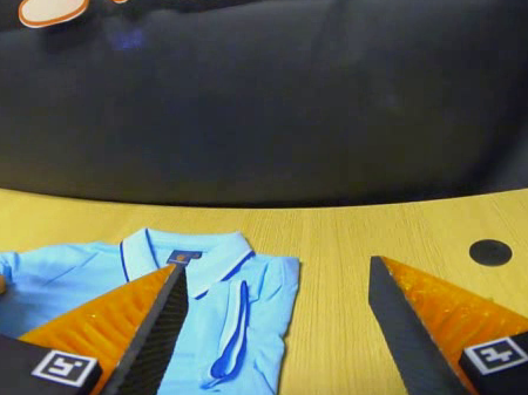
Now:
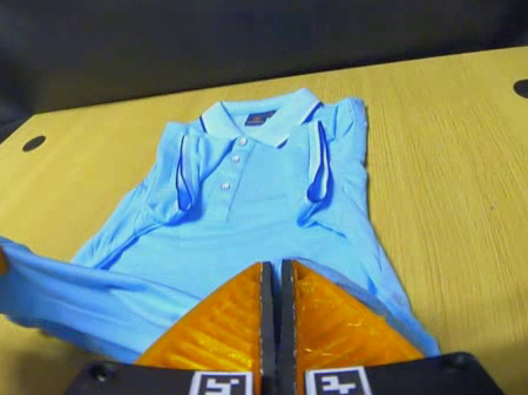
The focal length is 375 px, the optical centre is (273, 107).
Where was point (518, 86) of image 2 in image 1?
[475, 248]
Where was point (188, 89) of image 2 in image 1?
[119, 201]
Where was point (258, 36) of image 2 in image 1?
[195, 160]
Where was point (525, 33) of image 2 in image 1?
[493, 176]
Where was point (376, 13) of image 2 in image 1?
[329, 150]
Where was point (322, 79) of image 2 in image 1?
[261, 219]
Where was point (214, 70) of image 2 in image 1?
[144, 186]
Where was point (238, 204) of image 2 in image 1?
hidden
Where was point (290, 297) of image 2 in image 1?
on the gripper
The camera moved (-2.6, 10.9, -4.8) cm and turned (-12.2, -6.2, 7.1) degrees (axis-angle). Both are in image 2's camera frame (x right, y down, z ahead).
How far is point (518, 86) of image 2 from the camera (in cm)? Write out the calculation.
In image 1: (475, 248)
Lens distortion: too large to triangulate
Depth by eye ≈ 43.4 cm
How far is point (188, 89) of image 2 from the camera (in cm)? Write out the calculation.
In image 1: (119, 201)
Lens distortion: too large to triangulate
Depth by eye ≈ 65.6 cm
